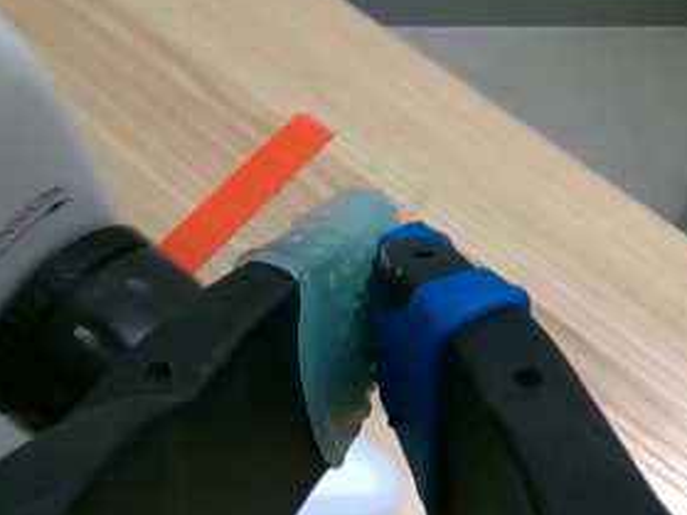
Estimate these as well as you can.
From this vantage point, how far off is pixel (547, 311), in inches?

Estimated at 15.9 in.

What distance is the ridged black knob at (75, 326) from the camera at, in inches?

Roughly 9.0 in from the viewpoint.

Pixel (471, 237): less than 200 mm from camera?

No.

